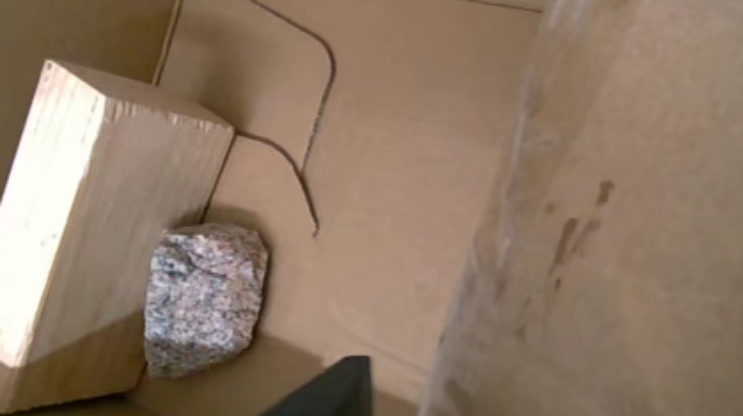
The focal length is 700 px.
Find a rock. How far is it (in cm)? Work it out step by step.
Pixel: (208, 268)
Endpoints: (193, 373), (215, 224)
Size in pixels = √((215 - 193)² + (373 - 224)²) = 151 px
Actual size ≈ 5.7 cm
Depth = focal length · actual size / size in pixels = 700 · 5.7 / 151 = 26.4 cm
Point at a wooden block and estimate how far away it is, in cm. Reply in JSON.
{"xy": [117, 161], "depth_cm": 23.7}
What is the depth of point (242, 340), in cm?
26.1
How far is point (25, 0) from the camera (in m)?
0.251
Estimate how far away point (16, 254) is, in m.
0.242
